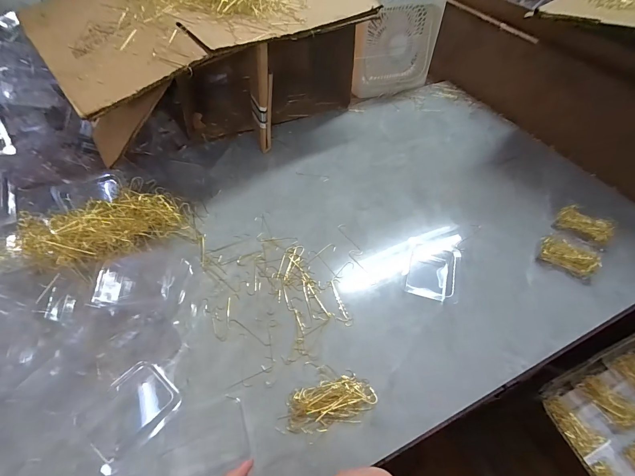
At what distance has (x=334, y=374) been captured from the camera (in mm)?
363

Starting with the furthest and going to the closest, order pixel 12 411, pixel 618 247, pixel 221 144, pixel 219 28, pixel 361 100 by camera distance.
1. pixel 361 100
2. pixel 221 144
3. pixel 618 247
4. pixel 219 28
5. pixel 12 411

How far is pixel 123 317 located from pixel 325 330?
25.8cm

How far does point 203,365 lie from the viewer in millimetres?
370

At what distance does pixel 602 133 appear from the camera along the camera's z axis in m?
0.575

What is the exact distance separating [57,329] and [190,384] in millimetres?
181

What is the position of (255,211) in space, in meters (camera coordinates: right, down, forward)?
(-0.103, -0.044, 0.521)

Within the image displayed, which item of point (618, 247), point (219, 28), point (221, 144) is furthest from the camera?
point (221, 144)

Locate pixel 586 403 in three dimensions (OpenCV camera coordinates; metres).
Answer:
(0.406, 0.250, 0.471)

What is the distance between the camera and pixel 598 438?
442 millimetres

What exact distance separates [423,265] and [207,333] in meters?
0.303

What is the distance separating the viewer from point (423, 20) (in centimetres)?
70.3

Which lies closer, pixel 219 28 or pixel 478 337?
pixel 478 337

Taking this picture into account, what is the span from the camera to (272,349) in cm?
37.9

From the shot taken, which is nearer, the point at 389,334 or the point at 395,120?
the point at 389,334

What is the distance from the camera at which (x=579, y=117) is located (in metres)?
0.622

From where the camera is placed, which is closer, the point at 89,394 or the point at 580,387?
the point at 89,394

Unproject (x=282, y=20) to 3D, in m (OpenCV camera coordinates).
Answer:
(-0.054, -0.339, 0.484)

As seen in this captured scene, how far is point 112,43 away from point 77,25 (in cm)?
9.8

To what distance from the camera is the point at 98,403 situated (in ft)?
1.123

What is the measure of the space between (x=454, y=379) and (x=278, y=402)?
0.204 metres

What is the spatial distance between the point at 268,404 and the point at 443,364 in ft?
0.688

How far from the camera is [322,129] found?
66.8 centimetres
